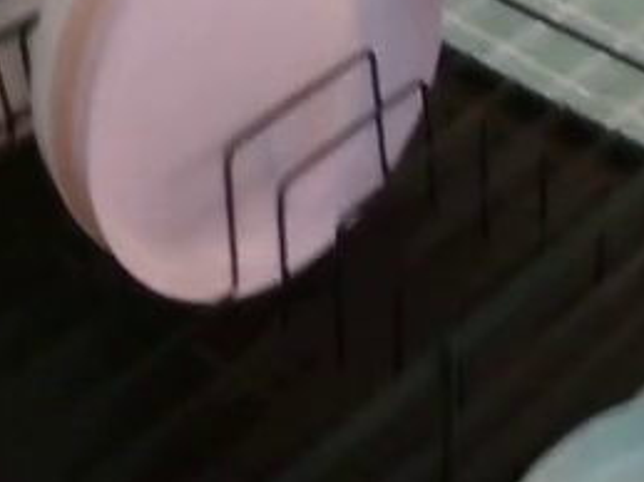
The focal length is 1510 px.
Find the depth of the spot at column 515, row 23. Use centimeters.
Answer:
78.9 cm from the camera.
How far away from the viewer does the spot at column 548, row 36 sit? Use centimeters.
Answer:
It's 77.9 cm away.
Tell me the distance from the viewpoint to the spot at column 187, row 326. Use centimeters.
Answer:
63.5 cm from the camera.
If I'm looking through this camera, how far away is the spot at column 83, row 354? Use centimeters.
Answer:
Depth: 62.7 cm.
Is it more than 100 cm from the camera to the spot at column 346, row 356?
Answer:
no
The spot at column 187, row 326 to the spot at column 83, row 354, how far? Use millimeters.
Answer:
They're about 43 mm apart.
